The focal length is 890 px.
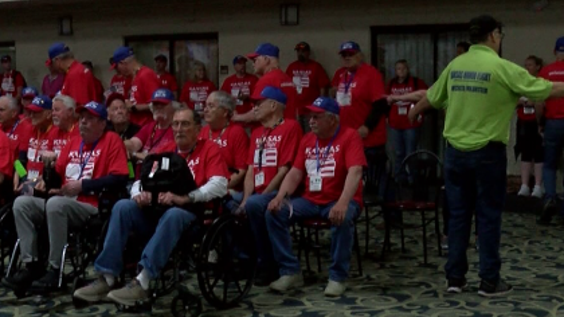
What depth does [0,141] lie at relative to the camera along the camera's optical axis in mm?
6371

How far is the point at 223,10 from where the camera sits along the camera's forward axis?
44.3 ft

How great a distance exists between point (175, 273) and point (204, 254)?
0.77 feet

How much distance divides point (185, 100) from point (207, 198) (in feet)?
24.5

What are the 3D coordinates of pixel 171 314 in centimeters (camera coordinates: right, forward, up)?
(-69, 552, -97)

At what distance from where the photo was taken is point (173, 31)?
13985 mm

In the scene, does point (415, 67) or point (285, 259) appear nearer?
point (285, 259)

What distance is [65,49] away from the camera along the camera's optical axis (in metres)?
8.78

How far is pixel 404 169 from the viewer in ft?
25.3

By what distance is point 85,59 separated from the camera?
1494cm

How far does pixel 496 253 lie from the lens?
5806 millimetres

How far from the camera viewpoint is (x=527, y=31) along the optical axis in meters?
11.4

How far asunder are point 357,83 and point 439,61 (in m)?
3.64

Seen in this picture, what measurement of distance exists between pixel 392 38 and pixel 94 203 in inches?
292

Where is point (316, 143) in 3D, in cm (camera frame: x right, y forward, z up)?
(24, 626, 11)

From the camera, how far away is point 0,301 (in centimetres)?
596

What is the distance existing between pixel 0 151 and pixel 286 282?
7.38 feet

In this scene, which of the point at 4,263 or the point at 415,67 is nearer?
the point at 4,263

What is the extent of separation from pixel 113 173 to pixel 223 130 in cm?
98

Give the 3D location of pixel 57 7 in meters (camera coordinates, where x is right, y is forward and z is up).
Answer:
(-3.83, 15.04, 2.57)

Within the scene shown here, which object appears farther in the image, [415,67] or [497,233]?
[415,67]
